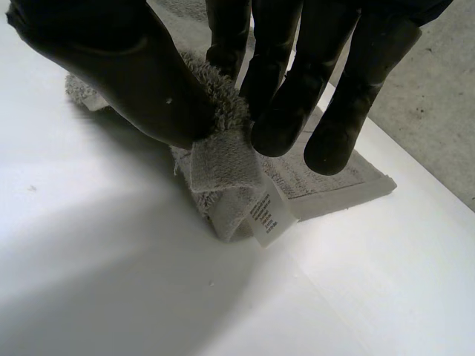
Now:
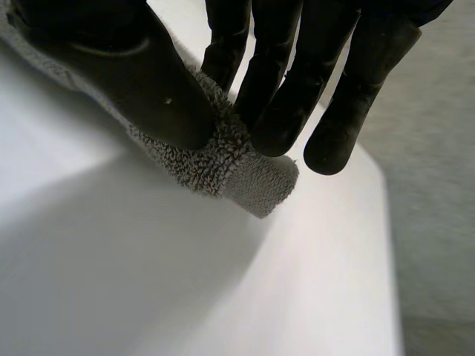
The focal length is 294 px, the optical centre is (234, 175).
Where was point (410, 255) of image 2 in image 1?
out of view
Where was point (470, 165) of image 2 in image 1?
out of view
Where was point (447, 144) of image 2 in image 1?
out of view
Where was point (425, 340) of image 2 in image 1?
out of view
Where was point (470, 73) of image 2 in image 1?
out of view
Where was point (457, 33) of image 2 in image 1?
out of view
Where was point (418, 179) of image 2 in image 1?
out of view
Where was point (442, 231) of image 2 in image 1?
out of view
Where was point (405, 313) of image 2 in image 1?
out of view
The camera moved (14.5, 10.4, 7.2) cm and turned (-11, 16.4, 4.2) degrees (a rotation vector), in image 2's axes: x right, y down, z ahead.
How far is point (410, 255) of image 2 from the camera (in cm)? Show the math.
Same point in image 1: out of view, so can't triangulate
Depth ~ 64.3 cm
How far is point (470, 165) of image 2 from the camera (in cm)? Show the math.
Same point in image 1: out of view, so can't triangulate
Depth ~ 53.0 cm
